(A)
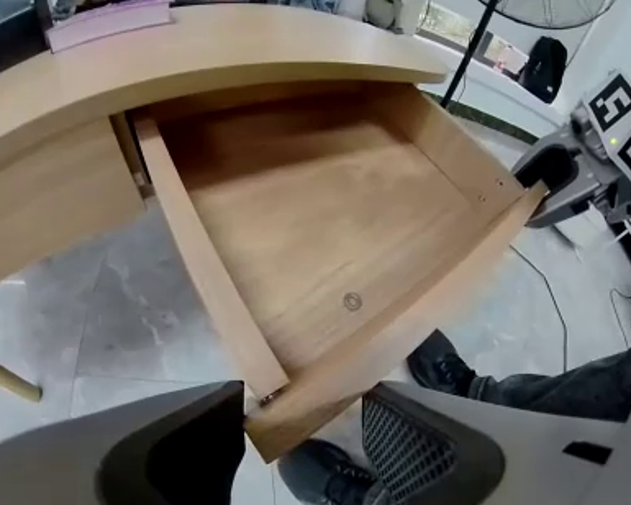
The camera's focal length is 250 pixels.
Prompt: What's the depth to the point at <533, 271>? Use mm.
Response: about 772 mm

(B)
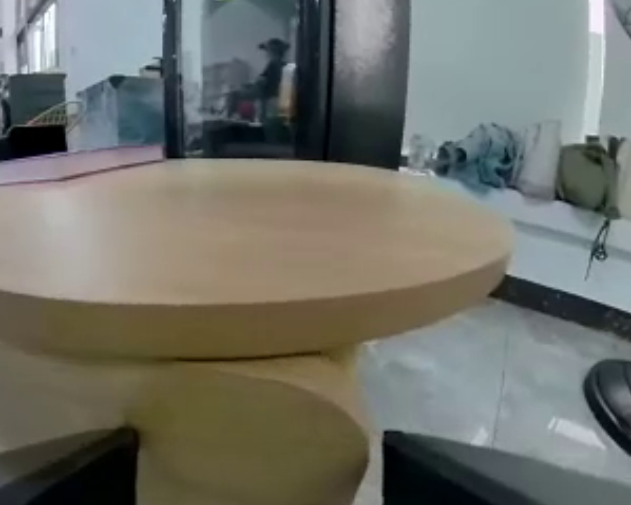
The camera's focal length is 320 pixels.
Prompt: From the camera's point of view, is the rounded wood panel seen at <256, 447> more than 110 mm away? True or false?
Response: false

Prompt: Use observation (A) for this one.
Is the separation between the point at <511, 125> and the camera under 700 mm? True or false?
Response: false

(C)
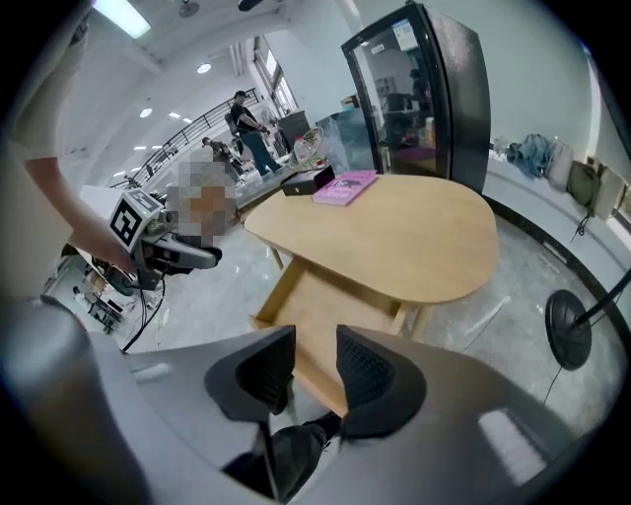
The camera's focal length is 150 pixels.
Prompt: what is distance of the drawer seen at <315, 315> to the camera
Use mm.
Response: about 397 mm

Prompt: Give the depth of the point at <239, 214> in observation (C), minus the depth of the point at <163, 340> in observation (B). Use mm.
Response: 2130 mm

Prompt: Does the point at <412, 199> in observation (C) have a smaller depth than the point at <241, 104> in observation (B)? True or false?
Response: true

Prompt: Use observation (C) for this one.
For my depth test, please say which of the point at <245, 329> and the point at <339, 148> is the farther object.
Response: the point at <339, 148>

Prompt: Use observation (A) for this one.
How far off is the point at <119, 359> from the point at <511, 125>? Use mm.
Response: about 2635 mm

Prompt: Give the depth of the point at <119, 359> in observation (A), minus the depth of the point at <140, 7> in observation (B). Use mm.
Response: -1292 mm

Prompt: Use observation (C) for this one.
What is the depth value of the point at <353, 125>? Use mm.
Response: about 1165 mm

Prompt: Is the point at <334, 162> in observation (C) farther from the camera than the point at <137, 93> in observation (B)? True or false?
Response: true

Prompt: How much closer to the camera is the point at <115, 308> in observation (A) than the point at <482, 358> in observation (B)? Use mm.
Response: 387 mm

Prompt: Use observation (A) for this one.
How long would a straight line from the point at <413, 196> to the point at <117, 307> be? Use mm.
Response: about 610 mm

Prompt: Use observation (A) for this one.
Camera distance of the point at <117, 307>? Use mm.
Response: about 451 mm

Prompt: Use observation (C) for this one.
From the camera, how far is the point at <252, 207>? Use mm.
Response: about 2133 mm

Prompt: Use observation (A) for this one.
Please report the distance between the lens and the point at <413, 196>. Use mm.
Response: about 285 mm

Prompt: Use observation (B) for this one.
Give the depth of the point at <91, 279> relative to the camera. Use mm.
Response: about 74 mm

